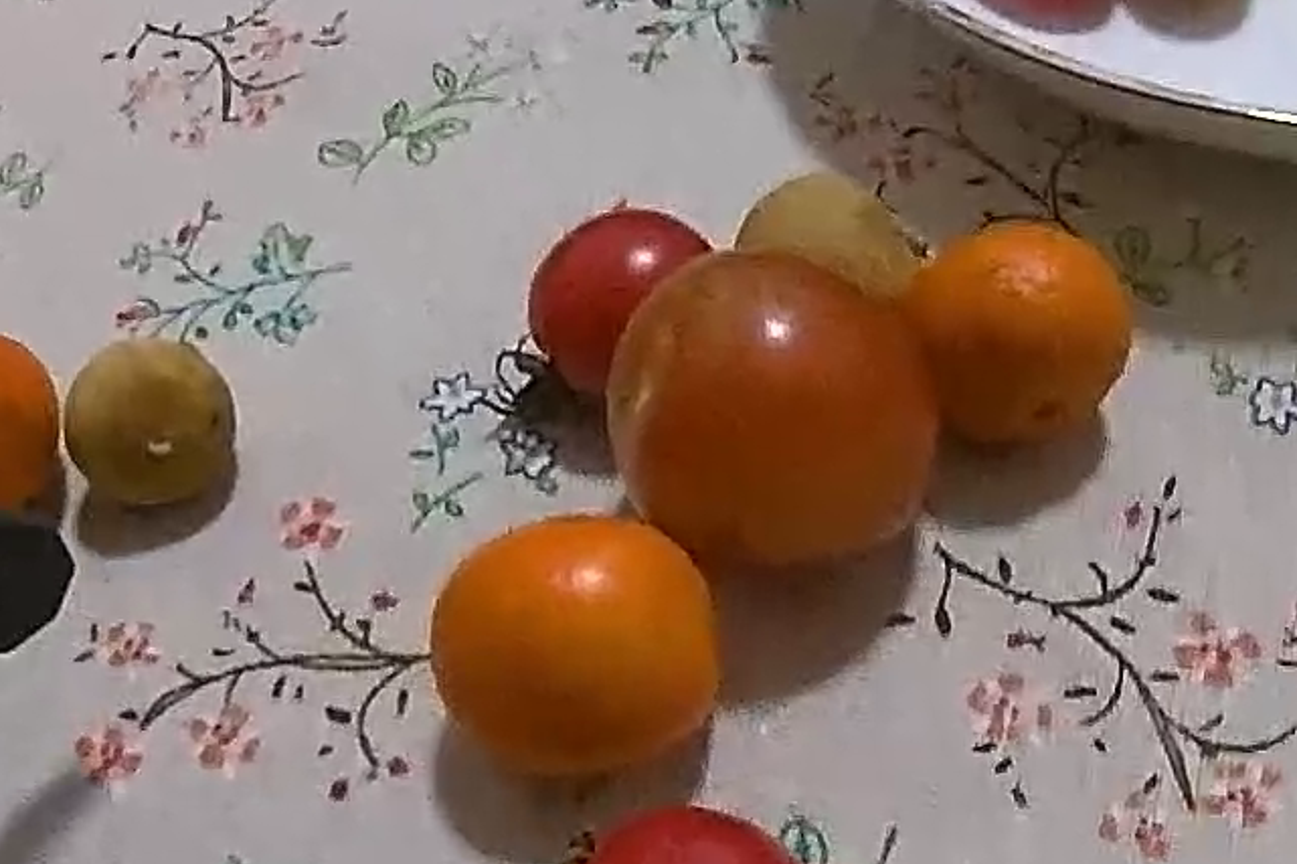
If the robot picked up the orange seen at (573,642), it would carry it to the large orange-red tomato seen at (773,405) by moving it to the right in the frame.
Vertical direction in the photo, the orange seen at (573,642) to the large orange-red tomato seen at (773,405): up.
